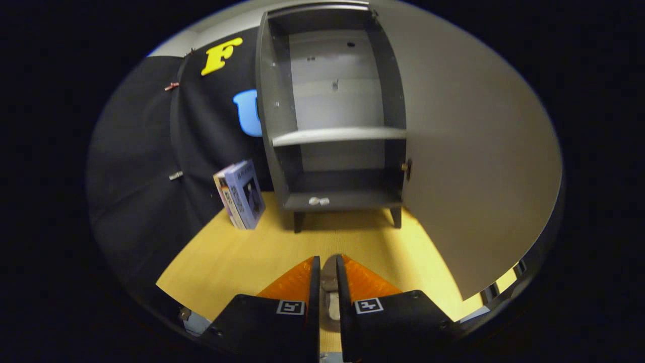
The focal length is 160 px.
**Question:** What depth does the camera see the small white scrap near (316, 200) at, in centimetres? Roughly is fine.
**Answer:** 46 centimetres, roughly.

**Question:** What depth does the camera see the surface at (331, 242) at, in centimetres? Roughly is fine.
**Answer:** 45 centimetres, roughly.

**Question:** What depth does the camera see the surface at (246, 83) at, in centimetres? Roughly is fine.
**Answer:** 59 centimetres, roughly.

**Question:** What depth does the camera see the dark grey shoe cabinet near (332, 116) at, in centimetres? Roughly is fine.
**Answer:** 60 centimetres, roughly.

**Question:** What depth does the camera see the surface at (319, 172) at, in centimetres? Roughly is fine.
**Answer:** 69 centimetres, roughly.

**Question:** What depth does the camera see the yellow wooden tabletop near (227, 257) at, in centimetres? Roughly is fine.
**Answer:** 39 centimetres, roughly.

